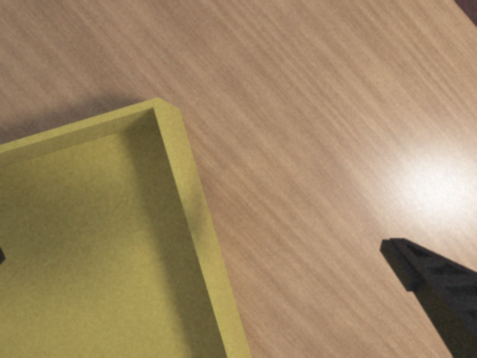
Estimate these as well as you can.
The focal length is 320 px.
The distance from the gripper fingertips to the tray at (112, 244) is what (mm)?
Distance is 114 millimeters.

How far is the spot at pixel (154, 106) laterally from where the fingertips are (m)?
Close to 0.023 meters to the left.

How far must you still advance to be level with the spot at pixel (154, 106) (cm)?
6.8 centimeters in the pointing direction.

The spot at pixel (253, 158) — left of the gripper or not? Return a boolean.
False

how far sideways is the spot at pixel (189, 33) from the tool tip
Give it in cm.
I'd say 1.1 centimeters to the left.

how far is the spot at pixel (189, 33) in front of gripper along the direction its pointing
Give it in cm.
It's 12.1 centimeters.

